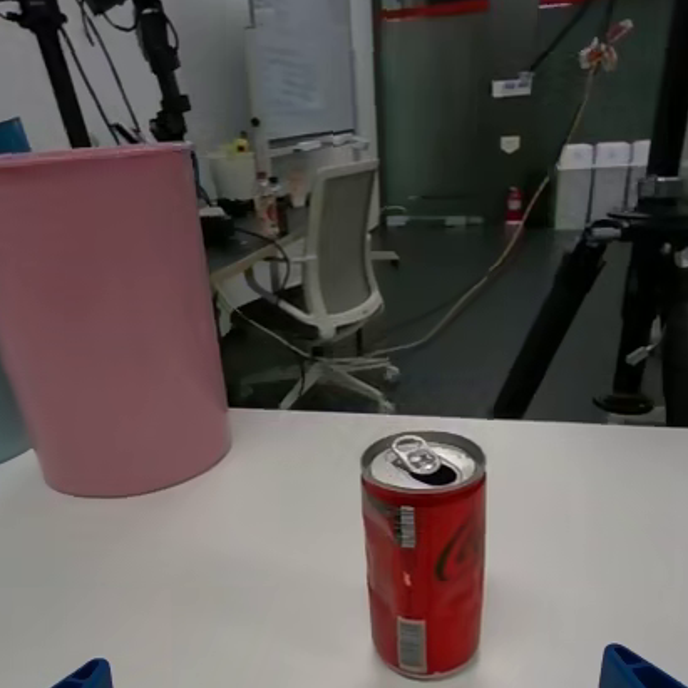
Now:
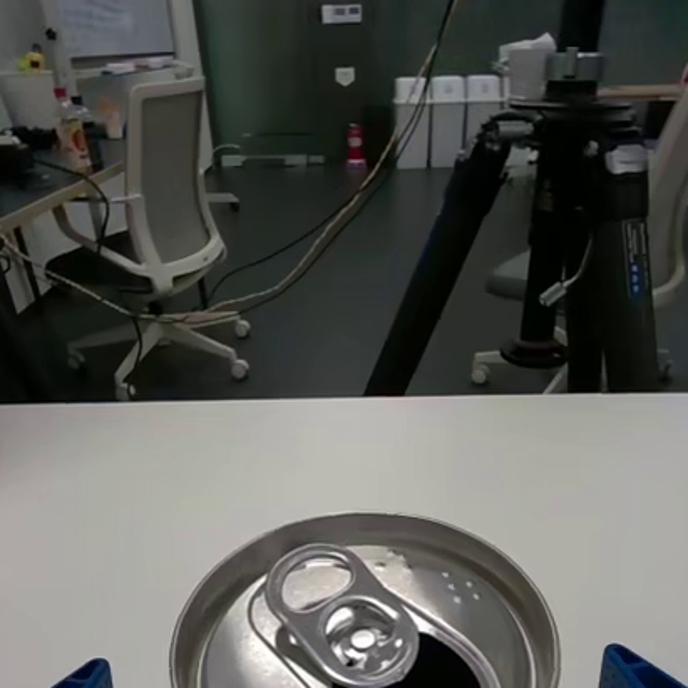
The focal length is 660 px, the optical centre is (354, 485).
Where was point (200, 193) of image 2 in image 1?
[365, 256]
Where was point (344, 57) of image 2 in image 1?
[509, 128]
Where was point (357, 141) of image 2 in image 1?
[516, 204]
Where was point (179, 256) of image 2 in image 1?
[343, 309]
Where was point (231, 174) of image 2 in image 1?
[395, 233]
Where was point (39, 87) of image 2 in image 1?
[242, 167]
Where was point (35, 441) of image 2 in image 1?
[259, 430]
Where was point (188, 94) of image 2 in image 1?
[363, 172]
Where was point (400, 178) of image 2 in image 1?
[556, 238]
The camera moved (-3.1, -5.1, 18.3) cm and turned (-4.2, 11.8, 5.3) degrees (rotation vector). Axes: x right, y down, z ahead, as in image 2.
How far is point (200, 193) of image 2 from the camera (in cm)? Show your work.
In image 1: (365, 256)
Lens distortion: small
Without the rotation = (365, 256) rotated by (4.2, -11.8, -5.3) degrees = (201, 201)
Parallax in y = 201 - 193 = 8 px, too small to triangulate
Depth: about 231.8 cm
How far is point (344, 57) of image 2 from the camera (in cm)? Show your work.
In image 1: (509, 128)
Lens distortion: small
Without the rotation = (509, 128) rotated by (4.2, -11.8, -5.3) degrees = (338, 65)
Parallax in y = 65 - 57 = 8 px, too small to triangulate
Depth: about 589.6 cm
